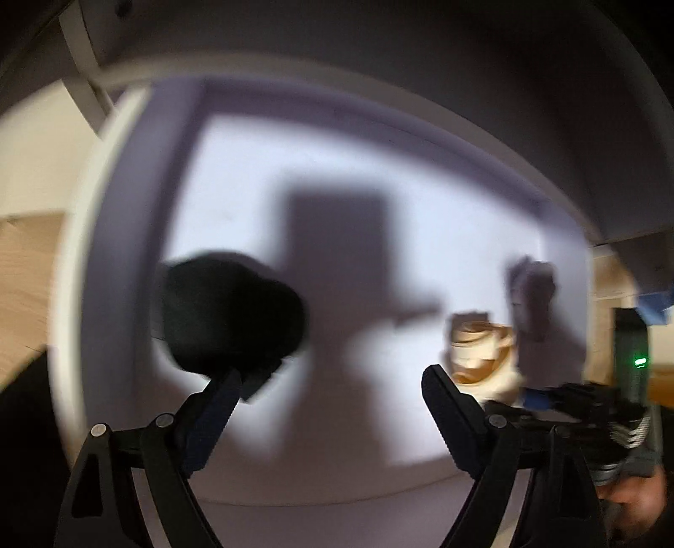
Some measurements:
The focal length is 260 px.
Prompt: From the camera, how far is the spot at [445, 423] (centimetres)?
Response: Approximately 8.5 centimetres.

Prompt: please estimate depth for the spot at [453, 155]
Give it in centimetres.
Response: I'd estimate 20.8 centimetres.

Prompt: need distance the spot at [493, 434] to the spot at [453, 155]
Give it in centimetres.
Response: They're about 24.2 centimetres apart.

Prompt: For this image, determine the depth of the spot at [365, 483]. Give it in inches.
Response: The depth is 6.6 inches.

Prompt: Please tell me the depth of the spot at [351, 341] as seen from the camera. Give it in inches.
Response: Close to 6.8 inches.

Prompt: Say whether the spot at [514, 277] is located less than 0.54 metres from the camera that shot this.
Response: yes

